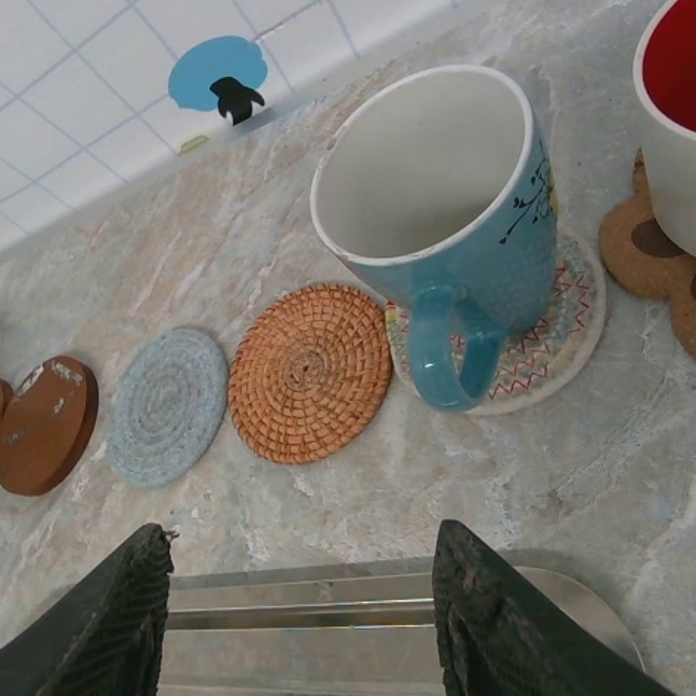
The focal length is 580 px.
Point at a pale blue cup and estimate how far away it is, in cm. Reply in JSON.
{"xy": [432, 193], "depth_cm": 24.9}
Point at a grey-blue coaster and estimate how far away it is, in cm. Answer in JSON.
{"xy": [170, 404], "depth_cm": 37.4}
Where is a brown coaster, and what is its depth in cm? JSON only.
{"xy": [310, 370], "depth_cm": 32.4}
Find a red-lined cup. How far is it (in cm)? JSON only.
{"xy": [693, 61], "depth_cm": 21.0}
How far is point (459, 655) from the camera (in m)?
0.082
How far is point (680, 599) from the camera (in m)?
0.199
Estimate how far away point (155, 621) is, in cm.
8.6
